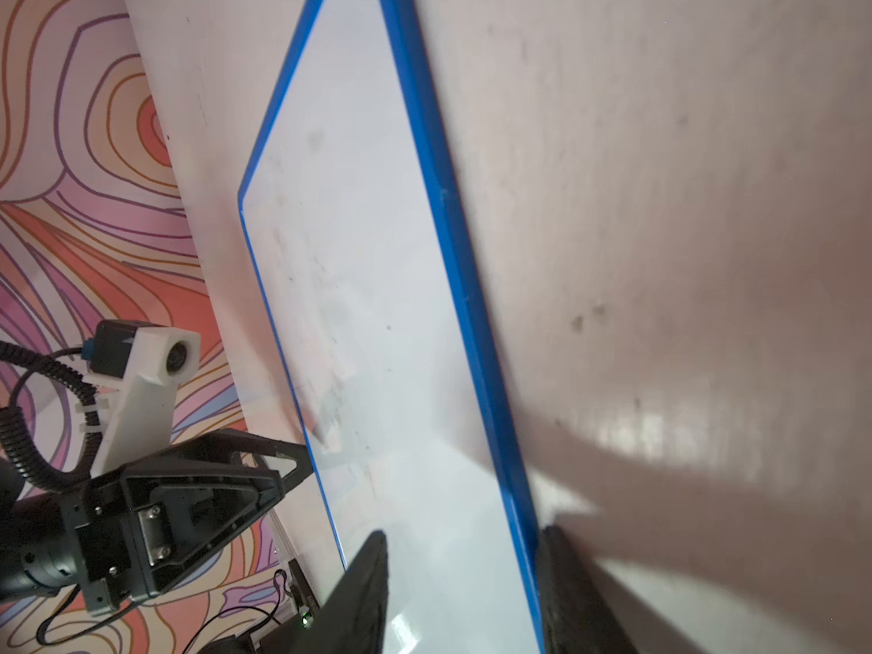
### What is the distance between the camera and the blue-rimmed whiteboard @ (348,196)? Roughly is fine.
0.13 metres

### Give me the in-plane correction for aiming the gripper at the blue-rimmed whiteboard. Roughly is fine.
left: 0.04 metres, up: 0.07 metres

